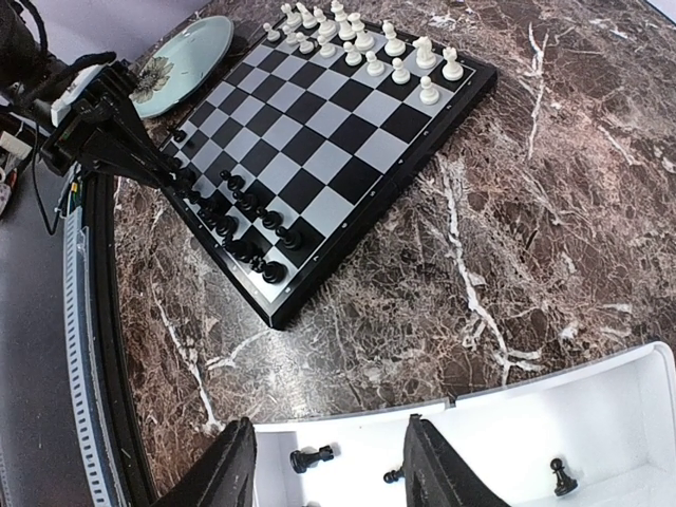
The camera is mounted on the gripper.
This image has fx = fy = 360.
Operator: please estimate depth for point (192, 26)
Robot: roughly 18.5 inches
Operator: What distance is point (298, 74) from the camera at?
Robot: roughly 13.3 inches
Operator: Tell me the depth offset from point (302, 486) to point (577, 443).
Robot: roughly -2.2 inches
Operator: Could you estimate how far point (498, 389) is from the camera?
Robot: roughly 8.0 inches
